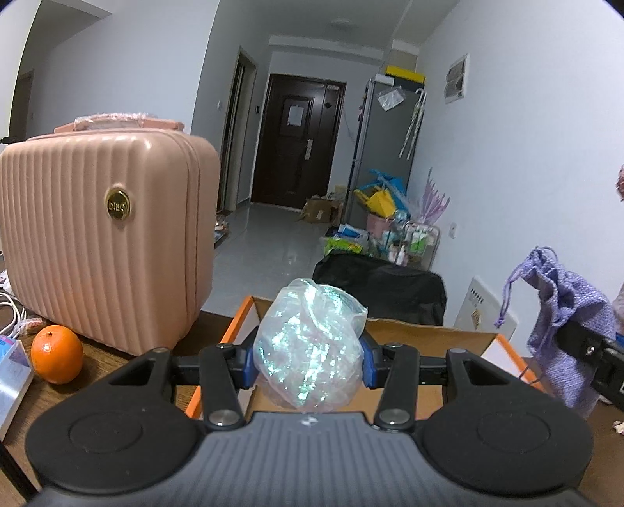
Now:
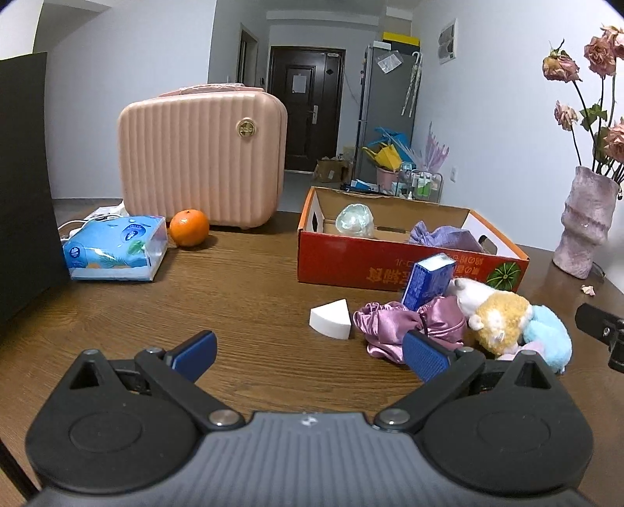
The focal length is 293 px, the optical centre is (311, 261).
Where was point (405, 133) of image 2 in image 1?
[402, 177]
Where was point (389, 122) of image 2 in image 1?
[385, 164]
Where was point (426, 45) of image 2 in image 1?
[432, 82]
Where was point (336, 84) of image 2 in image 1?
[333, 119]
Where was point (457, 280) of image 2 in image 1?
out of view
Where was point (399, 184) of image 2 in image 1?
[391, 234]
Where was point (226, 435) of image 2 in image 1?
on the gripper
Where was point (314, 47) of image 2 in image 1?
[315, 78]
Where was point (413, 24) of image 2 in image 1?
[418, 59]
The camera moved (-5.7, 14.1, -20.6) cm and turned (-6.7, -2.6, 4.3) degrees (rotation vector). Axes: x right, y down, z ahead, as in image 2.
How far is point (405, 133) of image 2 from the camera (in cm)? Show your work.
In image 1: (402, 177)
Lens distortion: too large to triangulate
Estimated depth ≈ 271.2 cm
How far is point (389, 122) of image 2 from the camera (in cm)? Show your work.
In image 1: (385, 164)
Lens distortion: too large to triangulate
Estimated depth ≈ 267.3 cm
